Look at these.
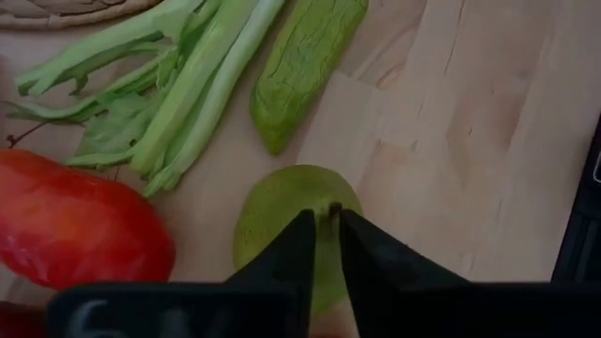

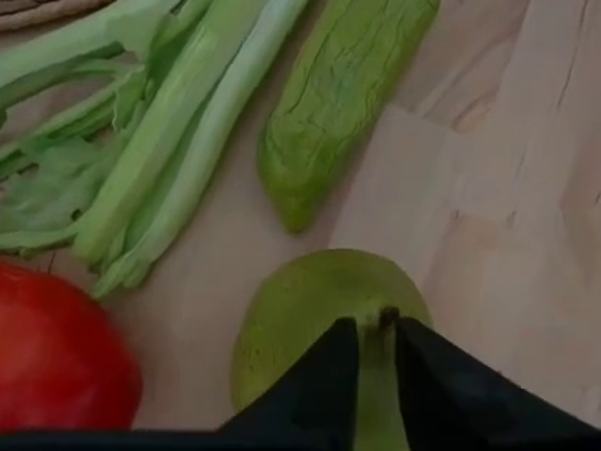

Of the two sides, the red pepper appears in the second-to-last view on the left.
